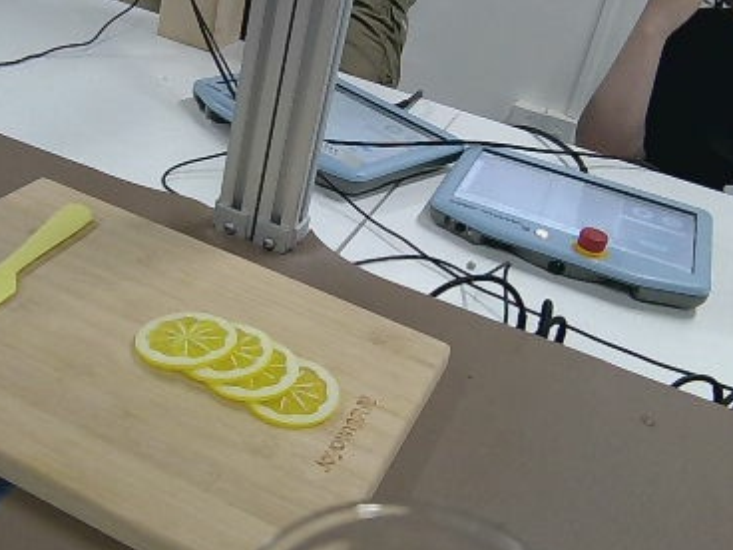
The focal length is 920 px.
Which is farther out, the spot at <429, 198> or the spot at <544, 537>?
A: the spot at <544, 537>
B: the spot at <429, 198>
B

How distant is the spot at <544, 537> from the spot at <242, 224>?
A: 51.3 centimeters
B: 30.6 centimeters
B

I need the depth offset of the spot at <242, 224> relative to the spot at <234, 511>, please.
A: 22.5 centimeters
B: 173.0 centimeters
C: 44.5 centimeters
D: 87.7 centimeters
A

What is the depth value of the spot at <96, 264>?
A: 59.5 centimeters
B: 32.4 centimeters
A

